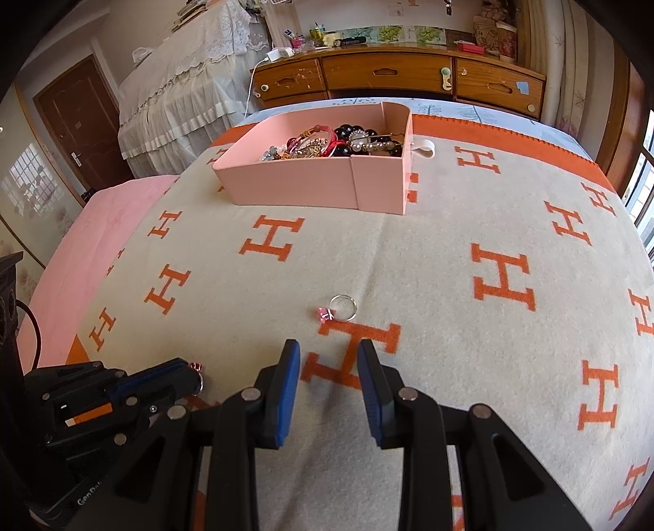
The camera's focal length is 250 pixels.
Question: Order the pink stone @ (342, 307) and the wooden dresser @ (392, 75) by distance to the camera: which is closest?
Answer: The pink stone.

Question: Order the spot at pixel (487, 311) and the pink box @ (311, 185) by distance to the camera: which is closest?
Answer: The spot at pixel (487, 311).

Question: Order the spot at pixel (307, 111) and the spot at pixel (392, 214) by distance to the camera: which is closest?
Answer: The spot at pixel (392, 214).

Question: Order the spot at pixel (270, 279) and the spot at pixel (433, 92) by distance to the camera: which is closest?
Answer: The spot at pixel (270, 279).

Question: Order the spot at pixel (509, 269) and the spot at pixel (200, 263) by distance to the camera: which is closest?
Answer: The spot at pixel (509, 269).

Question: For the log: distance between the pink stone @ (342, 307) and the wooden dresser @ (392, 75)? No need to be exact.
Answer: Around 37 inches, point to point.

